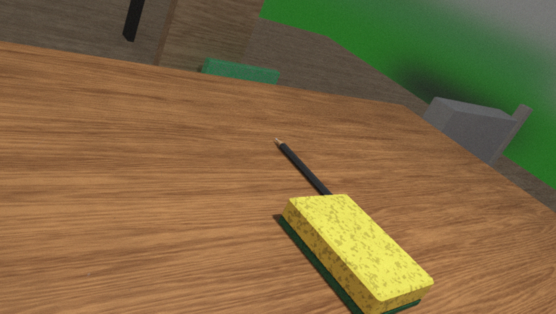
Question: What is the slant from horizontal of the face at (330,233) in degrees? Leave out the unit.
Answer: 0

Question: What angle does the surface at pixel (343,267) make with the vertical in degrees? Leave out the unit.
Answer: 1

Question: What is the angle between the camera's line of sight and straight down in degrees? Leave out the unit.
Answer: 65

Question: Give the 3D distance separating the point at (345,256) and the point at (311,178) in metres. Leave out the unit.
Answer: 0.13

